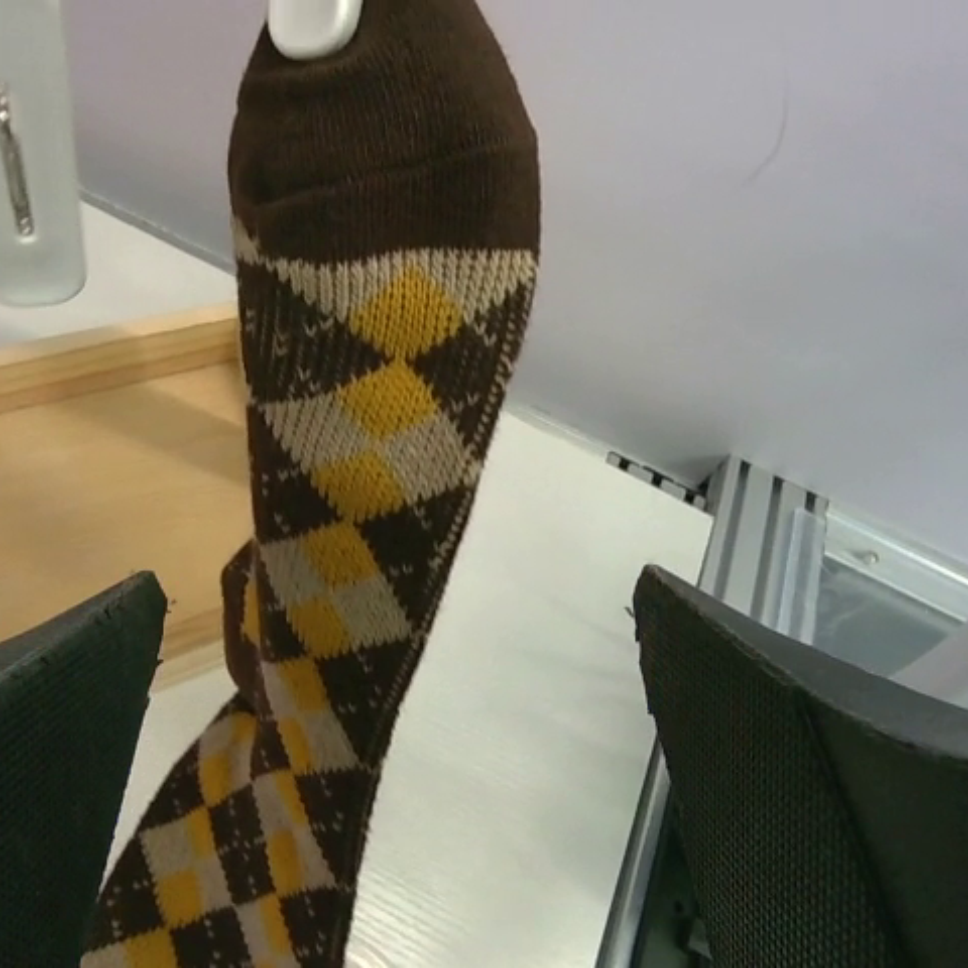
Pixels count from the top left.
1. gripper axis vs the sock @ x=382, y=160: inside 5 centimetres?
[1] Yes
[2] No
2
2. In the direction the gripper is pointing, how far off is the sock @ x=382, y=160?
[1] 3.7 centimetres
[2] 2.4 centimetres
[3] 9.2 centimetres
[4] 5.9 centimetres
2
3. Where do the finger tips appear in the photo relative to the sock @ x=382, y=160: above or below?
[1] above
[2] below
2
